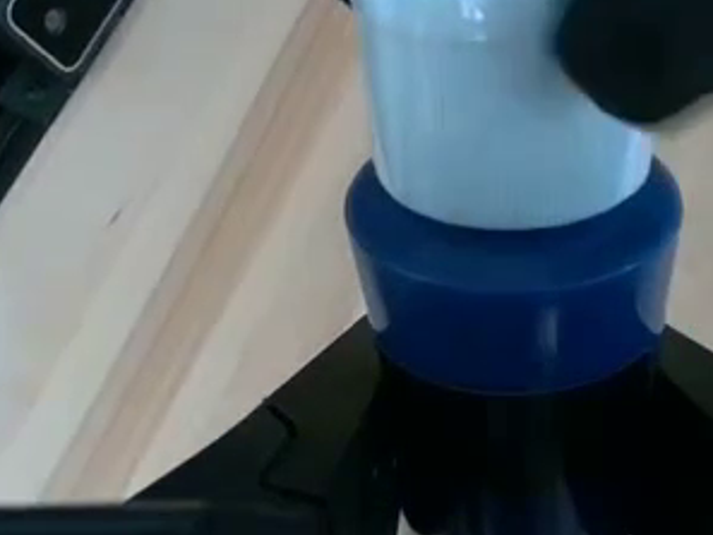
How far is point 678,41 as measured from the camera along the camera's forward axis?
0.145ft

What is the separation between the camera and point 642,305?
0.067 meters

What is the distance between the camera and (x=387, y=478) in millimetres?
73

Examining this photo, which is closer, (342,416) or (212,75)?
(342,416)

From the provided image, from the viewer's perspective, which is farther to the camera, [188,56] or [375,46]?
[188,56]

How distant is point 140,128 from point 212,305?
7.5 cm

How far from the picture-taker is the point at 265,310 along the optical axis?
0.284 meters

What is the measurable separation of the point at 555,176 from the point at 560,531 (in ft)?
0.124

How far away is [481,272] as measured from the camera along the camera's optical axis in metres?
0.063

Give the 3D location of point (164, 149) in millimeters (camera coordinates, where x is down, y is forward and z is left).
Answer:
(-44, 301, 71)

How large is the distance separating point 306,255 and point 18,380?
0.108m

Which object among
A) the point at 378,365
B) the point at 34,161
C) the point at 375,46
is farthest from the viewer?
the point at 34,161

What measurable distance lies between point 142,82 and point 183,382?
0.116 metres

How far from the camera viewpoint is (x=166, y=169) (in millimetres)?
299

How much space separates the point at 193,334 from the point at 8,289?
7.0 centimetres

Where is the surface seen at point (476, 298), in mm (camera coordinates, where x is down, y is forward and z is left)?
(2, 63, -10)

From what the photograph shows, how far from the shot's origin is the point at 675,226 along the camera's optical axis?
0.066 meters

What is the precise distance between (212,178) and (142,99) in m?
0.043

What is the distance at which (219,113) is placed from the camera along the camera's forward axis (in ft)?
0.989

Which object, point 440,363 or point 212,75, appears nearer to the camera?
point 440,363

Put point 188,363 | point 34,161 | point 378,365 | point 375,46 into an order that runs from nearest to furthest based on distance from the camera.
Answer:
point 375,46 < point 378,365 < point 188,363 < point 34,161

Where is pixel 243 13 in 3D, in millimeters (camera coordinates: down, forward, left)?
(-100, 309, 44)

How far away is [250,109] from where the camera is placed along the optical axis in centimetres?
30.1
